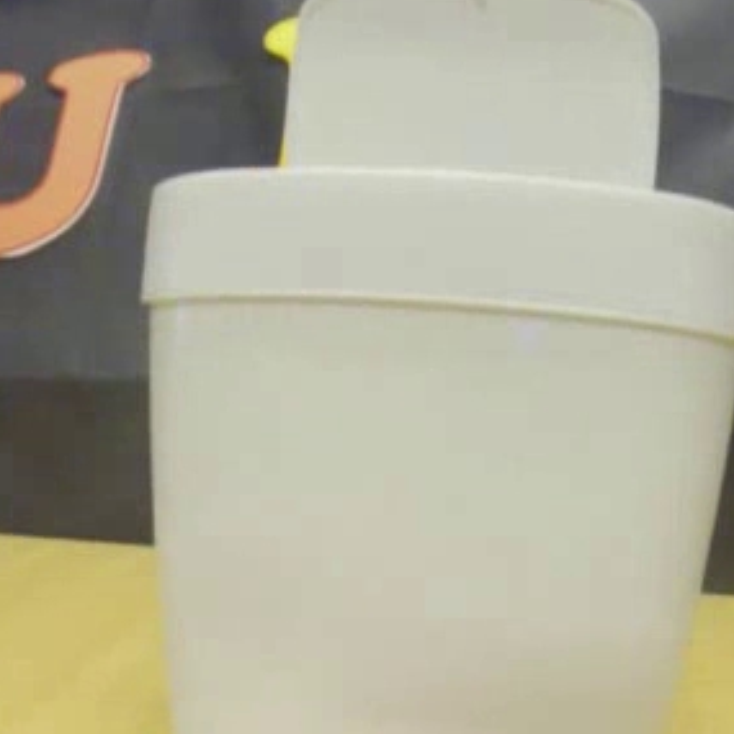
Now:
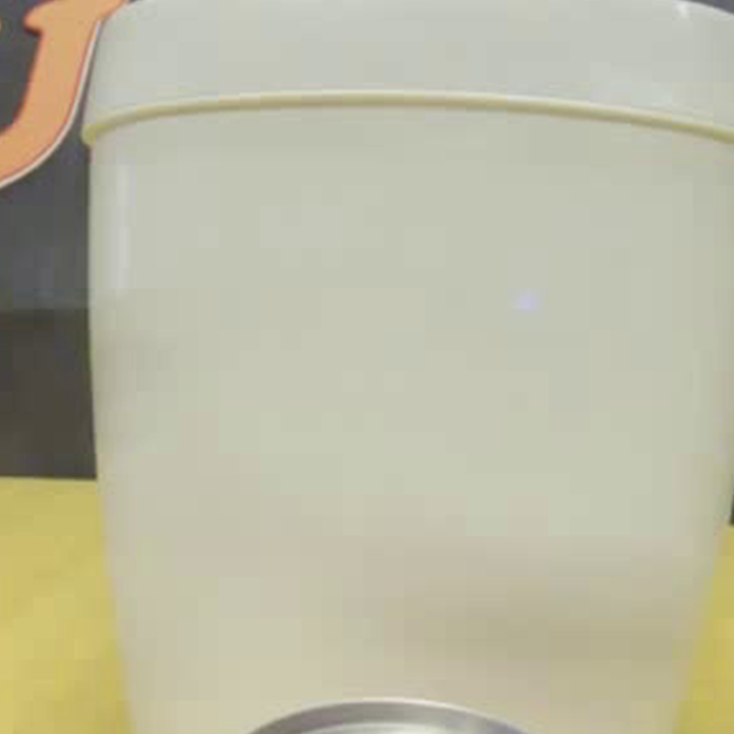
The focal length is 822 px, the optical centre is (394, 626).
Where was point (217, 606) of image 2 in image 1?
[258, 716]
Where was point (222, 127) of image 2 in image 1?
[263, 315]
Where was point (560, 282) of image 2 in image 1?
[546, 463]
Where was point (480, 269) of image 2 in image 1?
[480, 452]
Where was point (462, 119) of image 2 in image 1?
[469, 318]
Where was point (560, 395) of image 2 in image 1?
[542, 556]
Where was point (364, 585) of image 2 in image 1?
[379, 704]
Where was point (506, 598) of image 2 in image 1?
[495, 715]
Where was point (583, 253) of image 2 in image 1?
[566, 439]
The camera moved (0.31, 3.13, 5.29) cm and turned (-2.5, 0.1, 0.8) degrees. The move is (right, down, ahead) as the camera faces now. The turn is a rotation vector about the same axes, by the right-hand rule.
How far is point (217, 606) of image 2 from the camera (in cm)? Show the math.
In image 1: (258, 716)
Lens distortion: too large to triangulate
Depth by eye ≈ 23.9 cm
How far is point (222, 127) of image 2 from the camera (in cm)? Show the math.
In image 1: (263, 315)
Lens distortion: too large to triangulate
Depth by eye ≈ 17.6 cm
